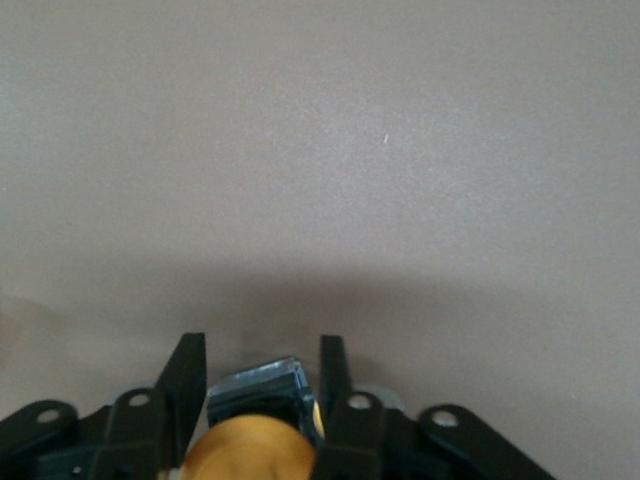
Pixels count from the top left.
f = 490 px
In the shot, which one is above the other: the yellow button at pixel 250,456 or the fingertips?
The fingertips

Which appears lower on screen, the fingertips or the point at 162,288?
The fingertips

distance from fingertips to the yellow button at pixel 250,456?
Around 1.5 inches

